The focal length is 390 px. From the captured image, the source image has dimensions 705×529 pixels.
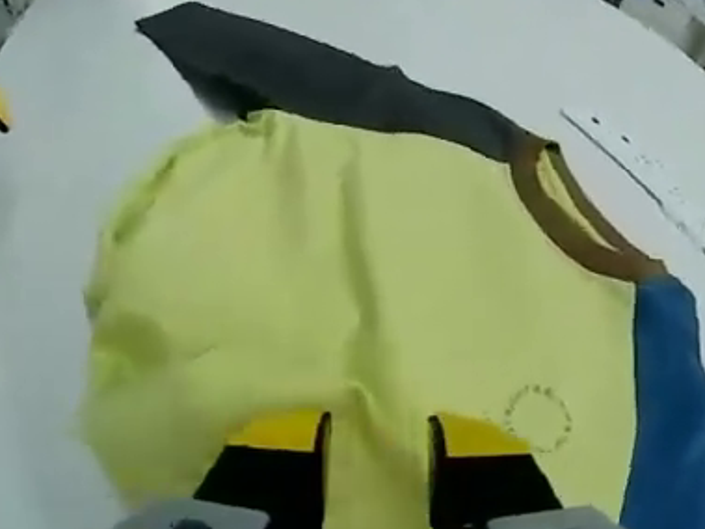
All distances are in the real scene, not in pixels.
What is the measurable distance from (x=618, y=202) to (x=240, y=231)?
0.843 ft

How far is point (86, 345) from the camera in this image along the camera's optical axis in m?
0.164

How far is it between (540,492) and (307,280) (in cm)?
13.9

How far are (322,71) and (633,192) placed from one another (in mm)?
269

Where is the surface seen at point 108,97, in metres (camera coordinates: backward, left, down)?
(-0.274, 0.218, -0.140)

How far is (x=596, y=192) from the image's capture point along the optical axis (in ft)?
0.788

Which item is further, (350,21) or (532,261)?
(350,21)

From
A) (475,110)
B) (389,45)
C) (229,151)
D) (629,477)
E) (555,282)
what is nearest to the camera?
(629,477)

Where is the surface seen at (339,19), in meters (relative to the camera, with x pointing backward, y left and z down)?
(-0.362, 0.017, -0.262)

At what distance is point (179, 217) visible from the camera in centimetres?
19.1

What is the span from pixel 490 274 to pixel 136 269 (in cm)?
17.3

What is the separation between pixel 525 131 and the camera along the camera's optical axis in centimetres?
25.8

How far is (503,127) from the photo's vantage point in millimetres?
258

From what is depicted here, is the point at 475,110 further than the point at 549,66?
No

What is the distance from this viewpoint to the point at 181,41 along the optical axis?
1.051 feet

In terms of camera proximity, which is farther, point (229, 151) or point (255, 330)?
point (229, 151)

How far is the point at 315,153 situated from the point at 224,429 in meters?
0.162

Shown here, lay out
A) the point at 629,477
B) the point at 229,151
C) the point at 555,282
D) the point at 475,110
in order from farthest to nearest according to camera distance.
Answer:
the point at 475,110
the point at 229,151
the point at 555,282
the point at 629,477

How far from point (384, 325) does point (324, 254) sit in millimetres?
50

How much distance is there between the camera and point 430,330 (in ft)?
0.558

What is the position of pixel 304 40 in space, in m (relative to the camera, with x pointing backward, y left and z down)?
(-0.325, 0.048, -0.210)

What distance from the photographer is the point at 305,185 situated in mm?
217

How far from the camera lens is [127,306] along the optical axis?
5.99 inches
